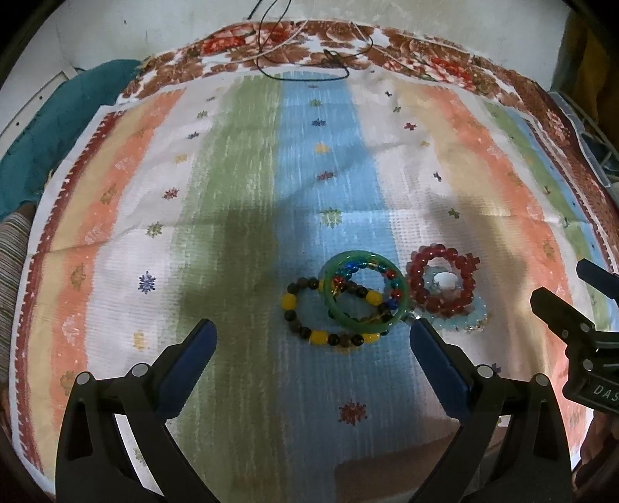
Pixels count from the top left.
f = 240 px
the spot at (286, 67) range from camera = 15.9in
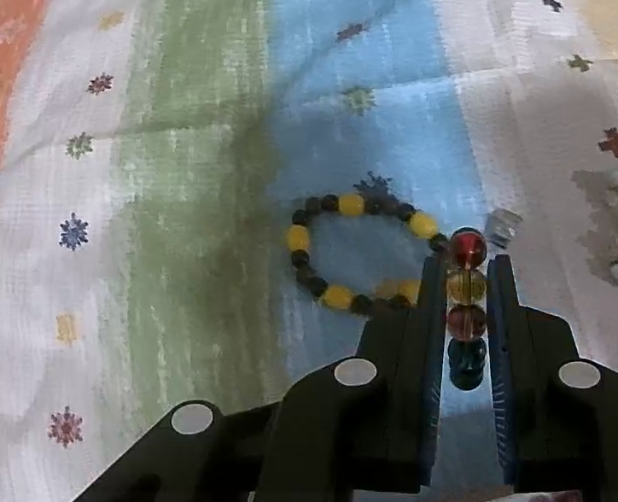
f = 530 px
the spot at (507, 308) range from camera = 3.7in
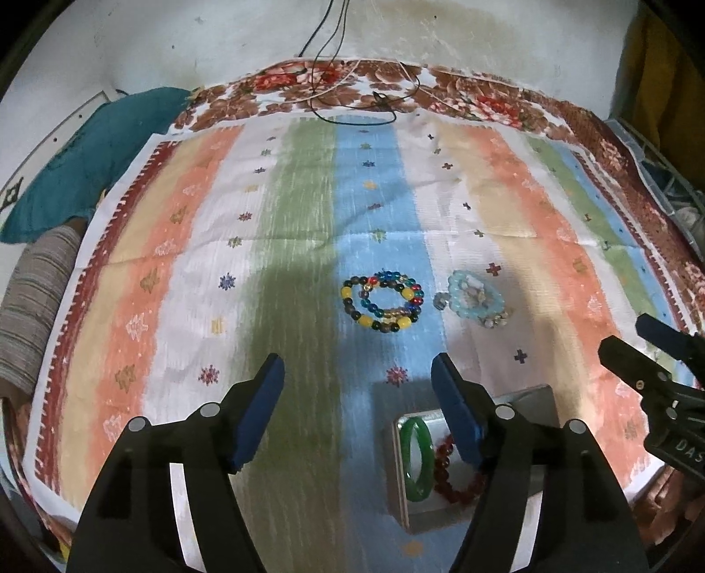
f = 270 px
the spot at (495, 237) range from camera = 13.2in
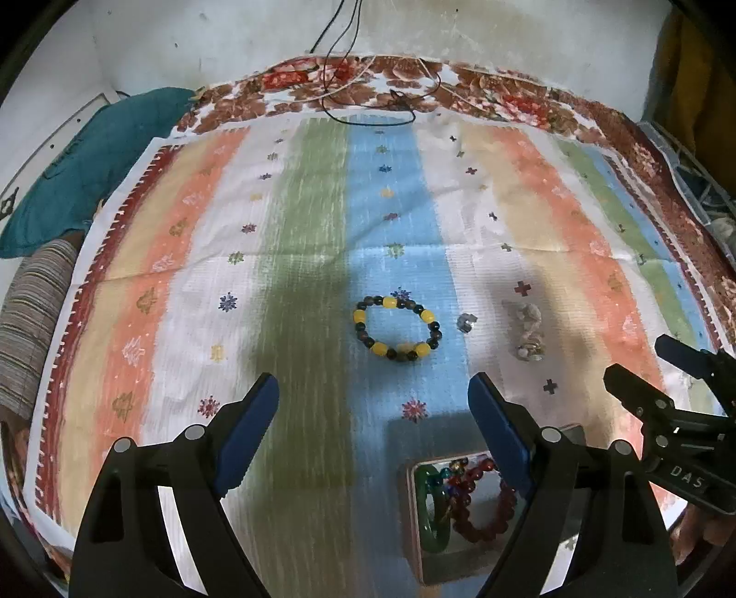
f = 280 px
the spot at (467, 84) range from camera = 22.3in
